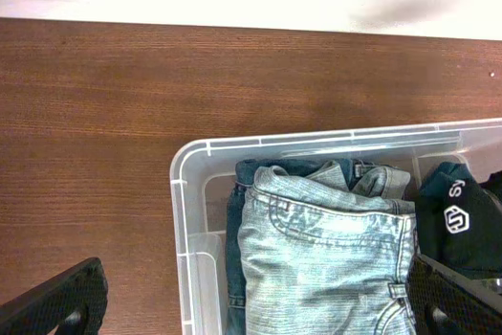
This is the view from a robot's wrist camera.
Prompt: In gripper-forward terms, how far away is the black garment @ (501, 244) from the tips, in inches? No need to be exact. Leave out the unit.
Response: 6

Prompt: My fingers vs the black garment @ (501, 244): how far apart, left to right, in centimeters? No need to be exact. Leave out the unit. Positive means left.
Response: -21

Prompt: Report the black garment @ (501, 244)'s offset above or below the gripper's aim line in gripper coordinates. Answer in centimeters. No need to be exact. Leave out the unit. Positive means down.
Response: 11

